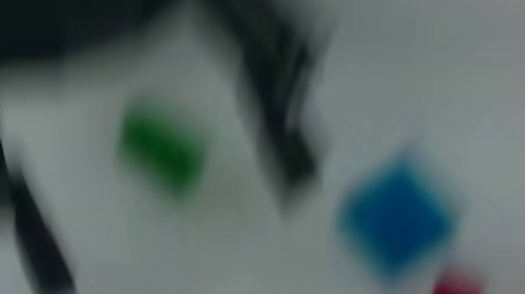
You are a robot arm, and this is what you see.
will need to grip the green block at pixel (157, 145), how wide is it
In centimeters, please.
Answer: 2.3
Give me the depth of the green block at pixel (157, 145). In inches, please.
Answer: 14.8
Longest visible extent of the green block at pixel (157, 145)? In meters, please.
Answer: 0.034
